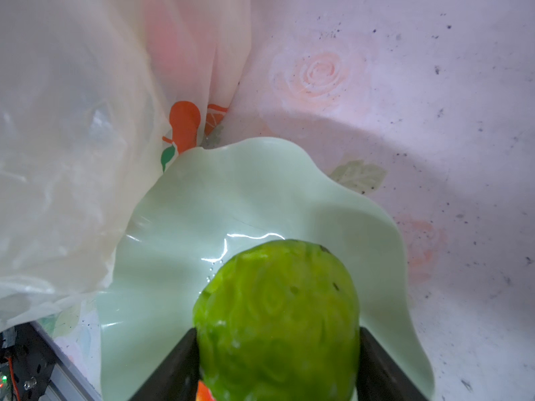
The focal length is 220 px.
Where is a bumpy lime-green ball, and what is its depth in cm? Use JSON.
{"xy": [277, 312], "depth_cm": 7.4}
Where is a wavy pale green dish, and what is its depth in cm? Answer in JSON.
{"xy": [240, 194], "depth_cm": 16.7}
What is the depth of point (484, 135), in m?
0.155
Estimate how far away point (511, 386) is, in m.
0.141
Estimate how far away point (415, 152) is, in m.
0.168
